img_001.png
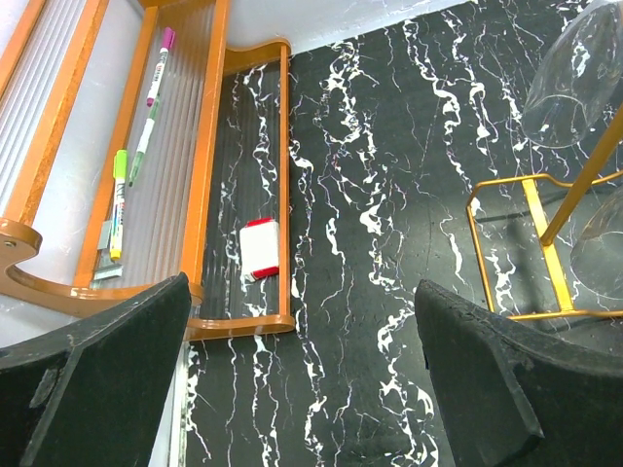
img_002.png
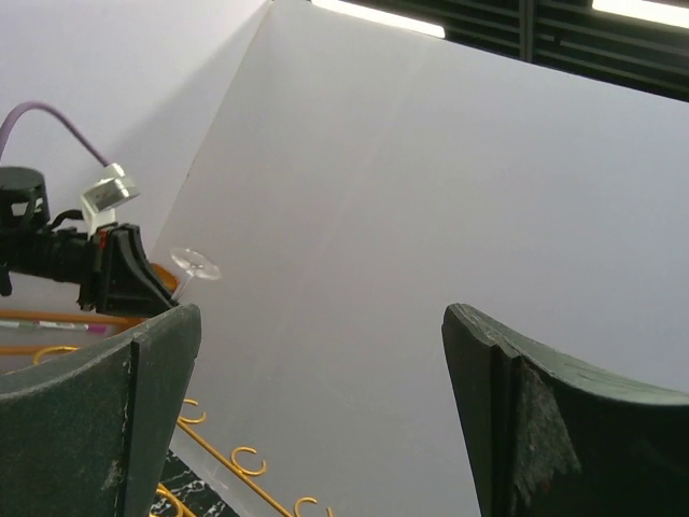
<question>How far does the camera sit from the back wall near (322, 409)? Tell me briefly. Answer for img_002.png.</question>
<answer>78.4 centimetres or so.</answer>
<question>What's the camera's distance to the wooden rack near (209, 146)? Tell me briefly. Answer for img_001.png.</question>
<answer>About 40.3 centimetres from the camera.</answer>
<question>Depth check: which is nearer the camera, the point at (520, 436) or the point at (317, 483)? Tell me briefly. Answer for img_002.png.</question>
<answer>Should be the point at (520, 436).</answer>
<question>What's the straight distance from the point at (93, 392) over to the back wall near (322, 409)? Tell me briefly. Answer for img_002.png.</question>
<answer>About 74.4 centimetres apart.</answer>
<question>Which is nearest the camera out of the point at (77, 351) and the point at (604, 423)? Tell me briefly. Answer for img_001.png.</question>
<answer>The point at (604, 423) is closer to the camera.</answer>
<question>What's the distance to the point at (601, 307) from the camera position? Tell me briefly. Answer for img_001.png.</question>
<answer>Around 37.8 centimetres.</answer>
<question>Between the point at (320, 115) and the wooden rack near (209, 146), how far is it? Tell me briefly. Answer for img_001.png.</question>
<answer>The distance is about 23.7 centimetres.</answer>
